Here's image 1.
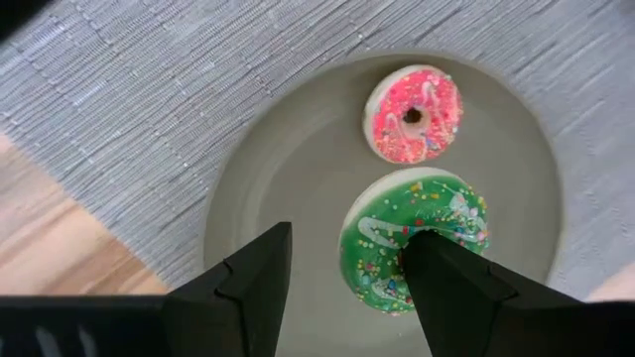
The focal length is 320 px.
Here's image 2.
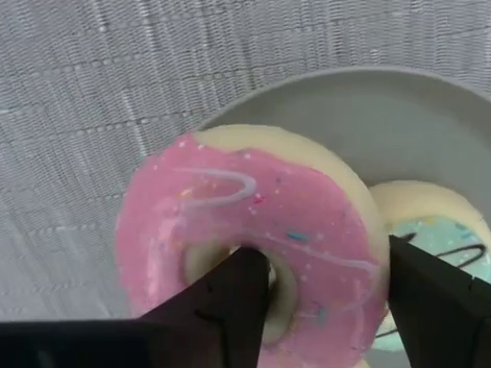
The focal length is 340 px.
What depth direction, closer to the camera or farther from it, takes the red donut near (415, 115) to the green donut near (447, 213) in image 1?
closer
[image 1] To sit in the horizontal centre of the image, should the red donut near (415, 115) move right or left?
left
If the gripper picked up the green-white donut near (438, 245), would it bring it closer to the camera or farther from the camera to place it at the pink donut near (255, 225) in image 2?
closer
